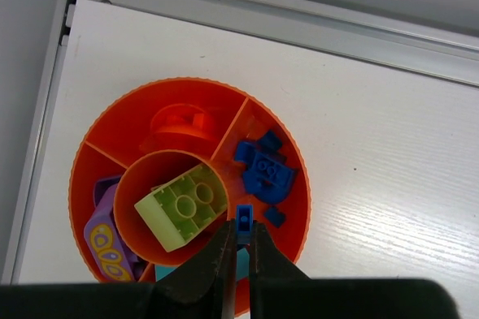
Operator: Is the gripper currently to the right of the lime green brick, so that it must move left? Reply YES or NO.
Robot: YES.
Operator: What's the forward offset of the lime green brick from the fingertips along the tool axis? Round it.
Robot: 1 in.
